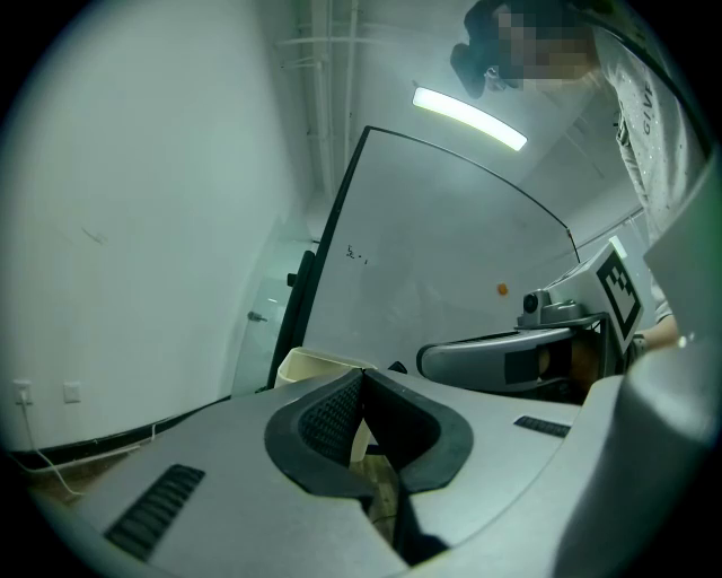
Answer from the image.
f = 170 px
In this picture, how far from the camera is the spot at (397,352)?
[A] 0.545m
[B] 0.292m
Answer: B
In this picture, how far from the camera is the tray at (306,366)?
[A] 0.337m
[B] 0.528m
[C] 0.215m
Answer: C
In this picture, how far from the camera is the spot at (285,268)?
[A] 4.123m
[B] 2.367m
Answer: B
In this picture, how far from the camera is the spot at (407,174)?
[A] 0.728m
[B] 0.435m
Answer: B
